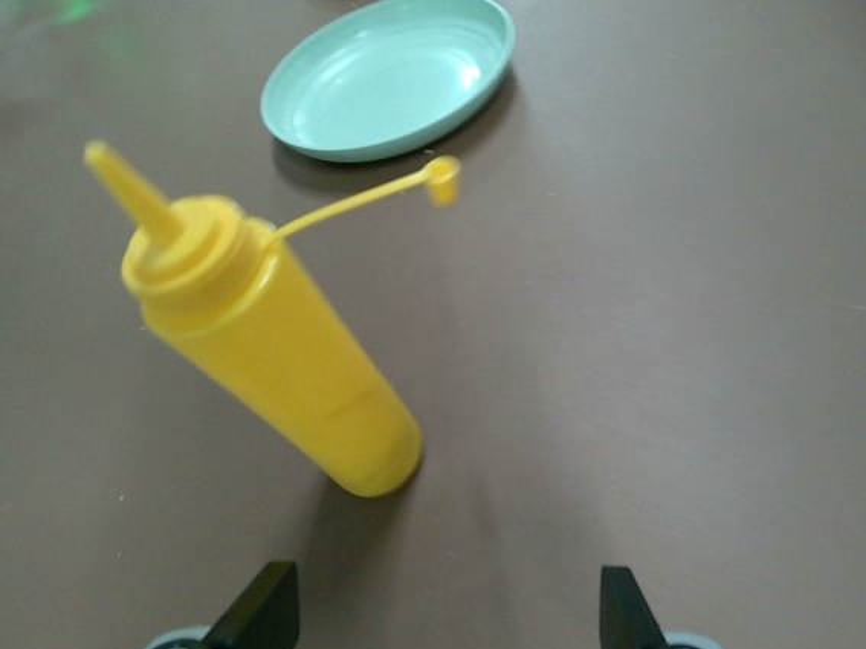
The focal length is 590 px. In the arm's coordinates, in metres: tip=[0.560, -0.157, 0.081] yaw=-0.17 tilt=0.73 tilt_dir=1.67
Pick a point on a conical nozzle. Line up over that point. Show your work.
Conical nozzle: at (147, 206)
Spot straight below the gripper: (514, 632)
Error right in the image ≈ -0.061 m
Error up in the image ≈ 0.081 m
Image right, in the arm's axes = (cos(yaw), sin(yaw)) = (cos(-0.17), sin(-0.17)) = (0.986, -0.169)
Image up, in the arm's axes = (-sin(yaw), cos(yaw)) = (0.169, 0.986)
Move = error right × image right + error up × image up = -0.061 × (0.986, -0.169) + 0.081 × (0.169, 0.986) = (-0.046, 0.090) m
Goal = tip + move = (0.560, -0.157) + (-0.046, 0.090) = (0.514, -0.067) m
Distance to move = √((-0.046)² + 0.090²) = 0.101 m
Lined up before the move (within 0.02 m)? 0.101 ≥ 0.02, so no
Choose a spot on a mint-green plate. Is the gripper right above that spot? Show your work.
Mint-green plate: at (385, 80)
Spot straight below the gripper: (514, 632)
Error right in the image ≈ -0.087 m
Error up in the image ≈ 0.407 m
Image right, in the arm's axes = (cos(yaw), sin(yaw)) = (cos(-0.17), sin(-0.17)) = (0.986, -0.169)
Image up, in the arm's axes = (-sin(yaw), cos(yaw)) = (0.169, 0.986)
Move = error right × image right + error up × image up = -0.087 × (0.986, -0.169) + 0.407 × (0.169, 0.986) = (-0.017, 0.416) m
Goal = tip + move = (0.560, -0.157) + (-0.017, 0.416) = (0.543, 0.259) m
Distance to move = √((-0.017)² + 0.416²) = 0.416 m
Lined up (within 0.02 m)? 0.416 ≥ 0.02, so no
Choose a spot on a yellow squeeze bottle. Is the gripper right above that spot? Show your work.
Yellow squeeze bottle: at (225, 293)
Spot straight below the gripper: (514, 632)
Error right in the image ≈ -0.050 m
Error up in the image ≈ 0.068 m
Image right, in the arm's axes = (cos(yaw), sin(yaw)) = (cos(-0.17), sin(-0.17)) = (0.986, -0.169)
Image up, in the arm's axes = (-sin(yaw), cos(yaw)) = (0.169, 0.986)
Move = error right × image right + error up × image up = -0.050 × (0.986, -0.169) + 0.068 × (0.169, 0.986) = (-0.038, 0.075) m
Goal = tip + move = (0.560, -0.157) + (-0.038, 0.075) = (0.522, -0.082) m
Distance to move = √((-0.038)² + 0.075²) = 0.084 m
Lined up (within 0.02 m)? 0.084 ≥ 0.02, so no
